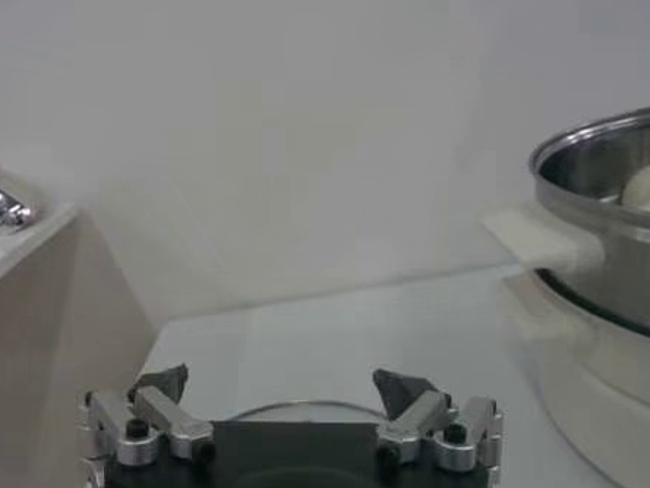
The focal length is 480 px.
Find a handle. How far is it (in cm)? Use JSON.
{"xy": [549, 244], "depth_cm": 29.7}
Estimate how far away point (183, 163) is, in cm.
63.8
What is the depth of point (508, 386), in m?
0.457
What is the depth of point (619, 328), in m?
0.283
